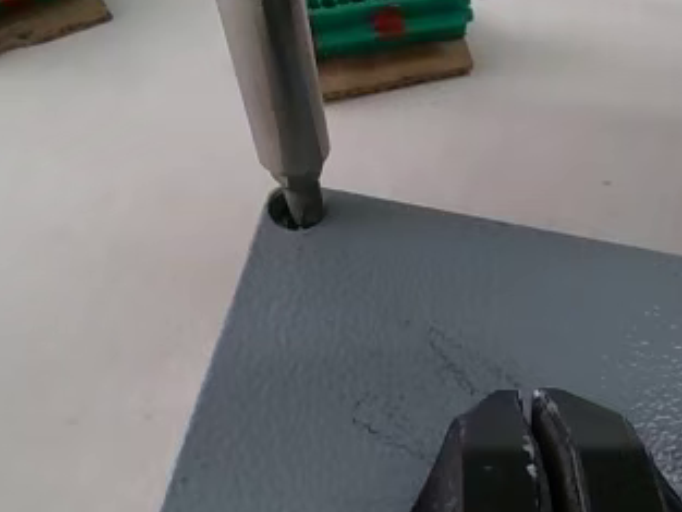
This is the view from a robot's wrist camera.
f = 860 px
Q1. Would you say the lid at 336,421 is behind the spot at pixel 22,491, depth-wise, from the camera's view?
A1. Nope.

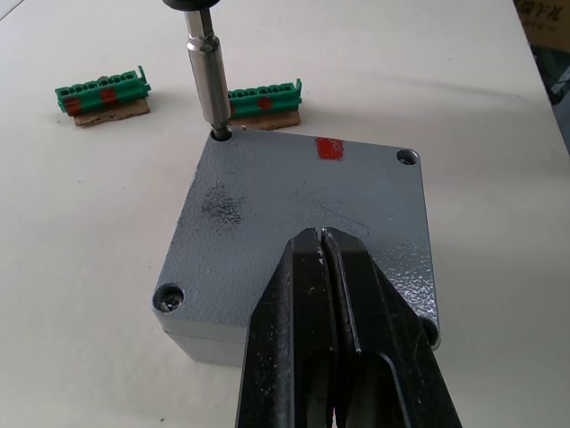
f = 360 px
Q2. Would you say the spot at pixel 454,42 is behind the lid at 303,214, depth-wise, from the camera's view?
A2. Yep.

